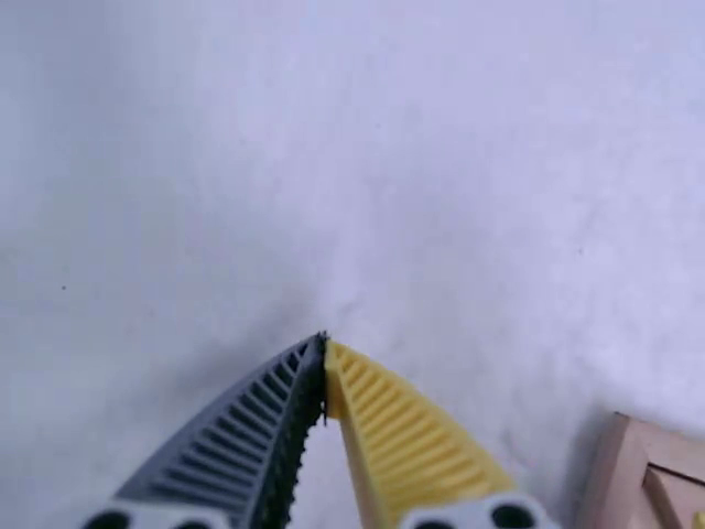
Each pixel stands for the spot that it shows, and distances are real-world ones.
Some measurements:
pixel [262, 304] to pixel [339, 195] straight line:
3 cm
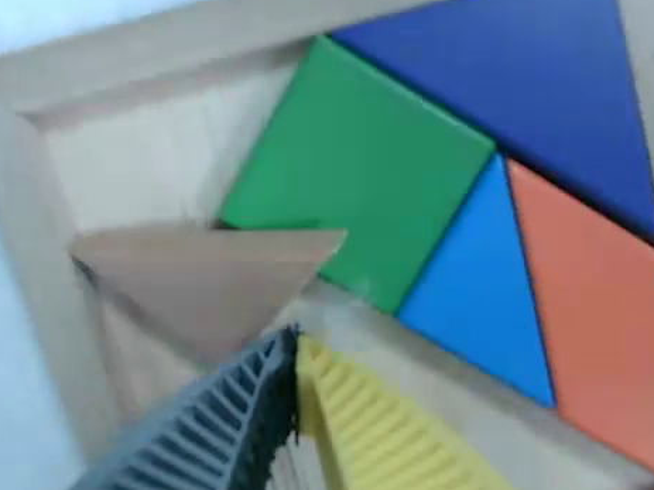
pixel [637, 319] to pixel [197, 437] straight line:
7 cm
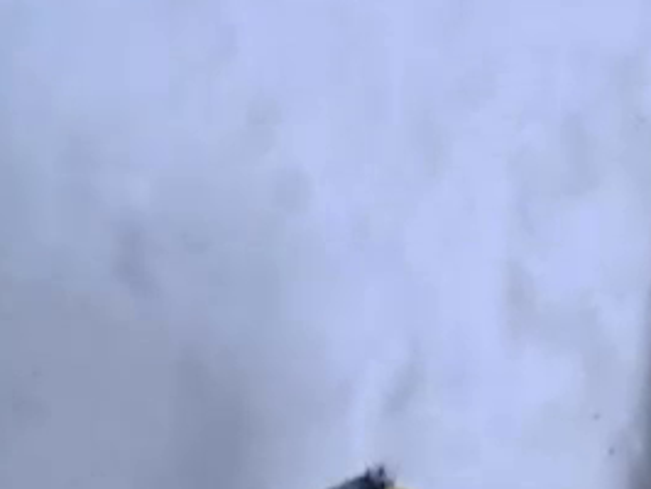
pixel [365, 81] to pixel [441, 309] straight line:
3 cm
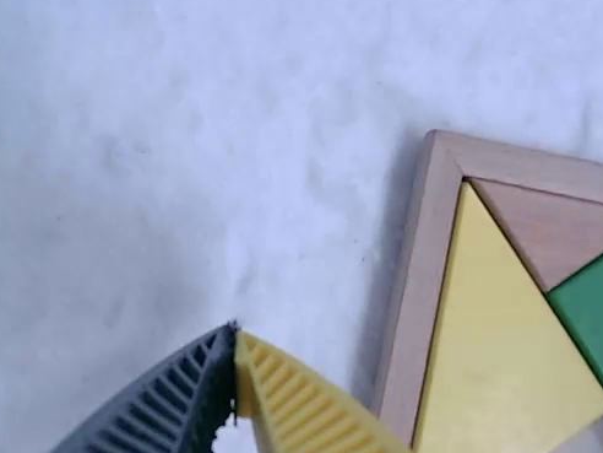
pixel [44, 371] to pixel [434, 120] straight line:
11 cm
